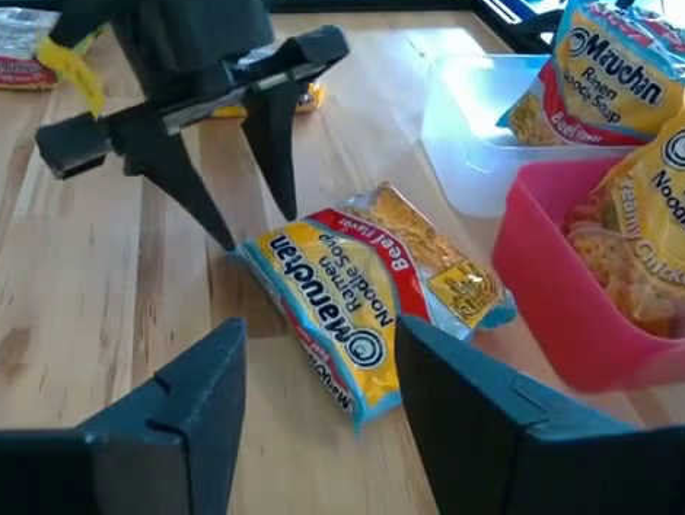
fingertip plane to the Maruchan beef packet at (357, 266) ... 6.0 inches
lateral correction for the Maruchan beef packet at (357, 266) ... right
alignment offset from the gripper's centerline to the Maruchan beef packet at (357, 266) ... 1.2 inches right, then 1.8 inches down
